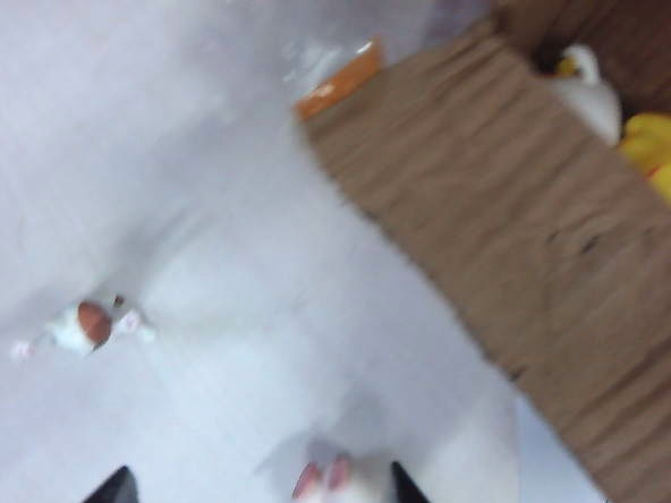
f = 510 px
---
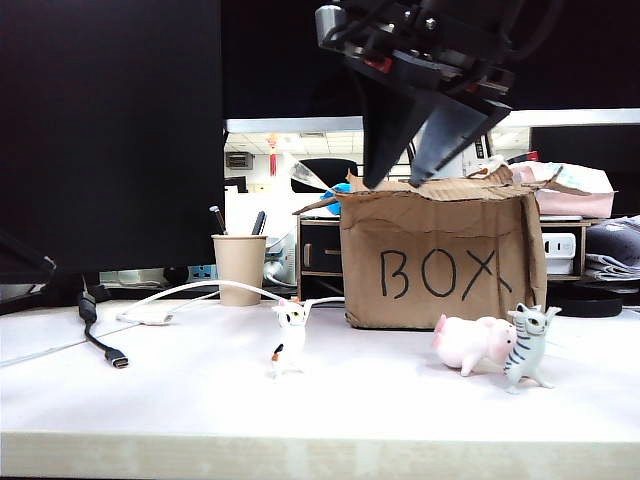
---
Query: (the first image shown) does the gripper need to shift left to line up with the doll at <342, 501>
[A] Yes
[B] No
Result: B
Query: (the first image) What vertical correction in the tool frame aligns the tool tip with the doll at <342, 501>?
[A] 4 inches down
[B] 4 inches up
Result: A
